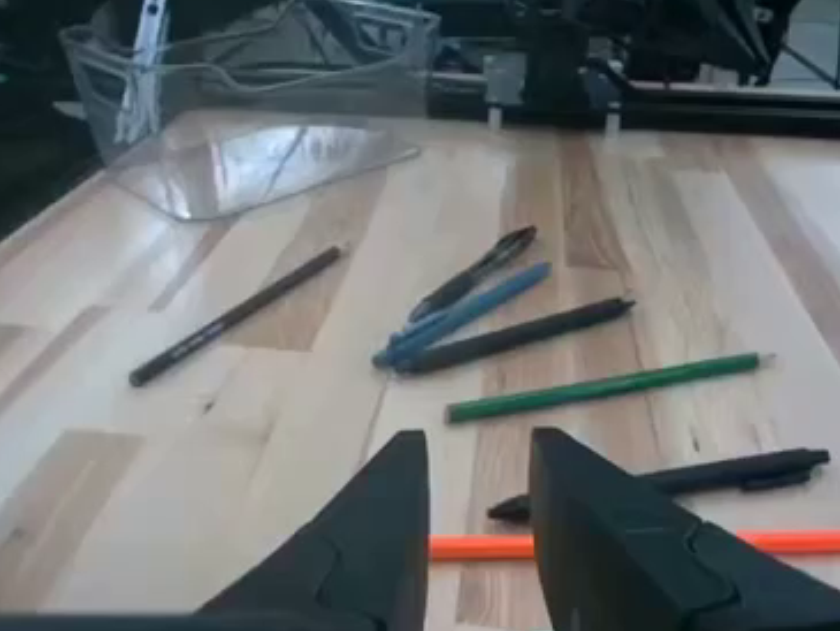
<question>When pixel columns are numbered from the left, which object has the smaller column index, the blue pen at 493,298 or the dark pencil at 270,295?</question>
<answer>the dark pencil</answer>
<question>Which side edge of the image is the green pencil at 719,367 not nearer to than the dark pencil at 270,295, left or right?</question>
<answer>left</answer>
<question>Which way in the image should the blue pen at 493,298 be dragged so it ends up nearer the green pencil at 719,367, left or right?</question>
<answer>right</answer>
